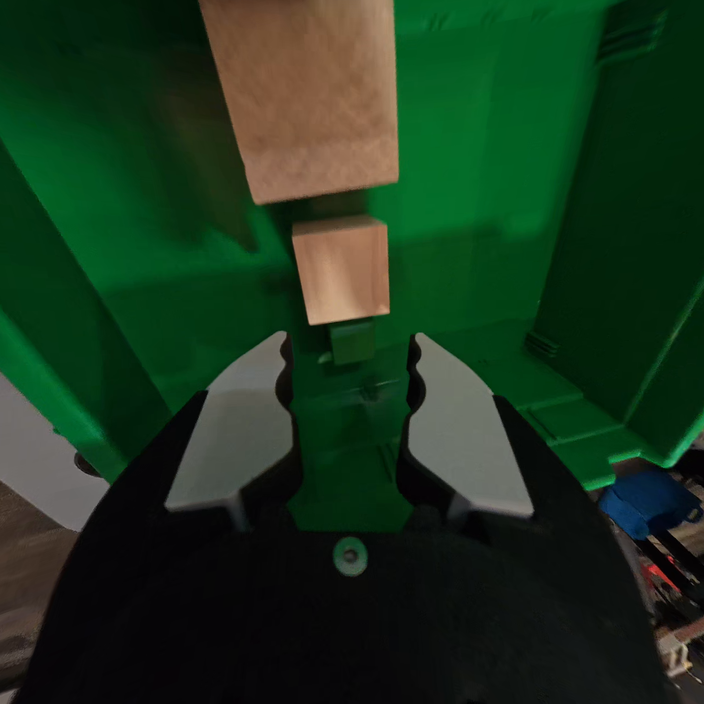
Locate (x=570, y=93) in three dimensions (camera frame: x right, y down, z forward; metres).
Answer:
(0.107, -0.127, 0.145)

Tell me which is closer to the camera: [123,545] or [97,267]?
[123,545]

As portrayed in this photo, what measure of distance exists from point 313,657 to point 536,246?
0.713ft

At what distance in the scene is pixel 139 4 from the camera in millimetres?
101

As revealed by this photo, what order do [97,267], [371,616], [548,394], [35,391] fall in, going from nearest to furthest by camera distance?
[371,616] < [35,391] < [97,267] < [548,394]

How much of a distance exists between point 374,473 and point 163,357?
0.139 metres

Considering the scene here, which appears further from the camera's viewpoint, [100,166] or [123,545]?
[100,166]

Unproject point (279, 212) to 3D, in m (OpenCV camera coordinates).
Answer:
(-0.036, -0.069, 0.146)

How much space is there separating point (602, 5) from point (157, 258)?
23.1 centimetres

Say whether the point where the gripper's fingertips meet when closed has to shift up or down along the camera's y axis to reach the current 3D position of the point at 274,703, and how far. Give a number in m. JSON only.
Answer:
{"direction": "down", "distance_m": 0.051}

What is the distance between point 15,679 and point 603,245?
3364mm

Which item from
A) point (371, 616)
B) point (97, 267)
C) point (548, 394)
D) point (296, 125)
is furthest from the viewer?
point (548, 394)

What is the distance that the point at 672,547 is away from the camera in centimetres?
192.6

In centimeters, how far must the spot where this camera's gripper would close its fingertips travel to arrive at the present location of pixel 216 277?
7.9

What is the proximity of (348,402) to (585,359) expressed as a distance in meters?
0.154

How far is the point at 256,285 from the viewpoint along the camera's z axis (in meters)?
0.162

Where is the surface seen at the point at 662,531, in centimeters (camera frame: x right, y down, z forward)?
(209.5, 121.2, 199.1)

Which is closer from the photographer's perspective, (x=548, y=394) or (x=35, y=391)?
(x=35, y=391)

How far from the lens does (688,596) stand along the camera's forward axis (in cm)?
159.3

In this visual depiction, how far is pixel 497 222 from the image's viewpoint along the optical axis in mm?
172

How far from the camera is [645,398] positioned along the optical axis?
159mm

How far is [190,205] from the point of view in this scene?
0.448 ft

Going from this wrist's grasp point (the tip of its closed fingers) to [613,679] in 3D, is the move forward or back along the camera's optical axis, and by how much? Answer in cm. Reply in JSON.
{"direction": "back", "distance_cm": 10.7}

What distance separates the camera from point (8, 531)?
3.814ft

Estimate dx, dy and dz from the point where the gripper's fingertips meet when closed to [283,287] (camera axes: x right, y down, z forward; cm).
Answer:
(-3.8, -2.9, 2.0)

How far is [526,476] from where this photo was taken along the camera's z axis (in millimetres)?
68

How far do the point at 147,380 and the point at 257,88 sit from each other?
0.524ft
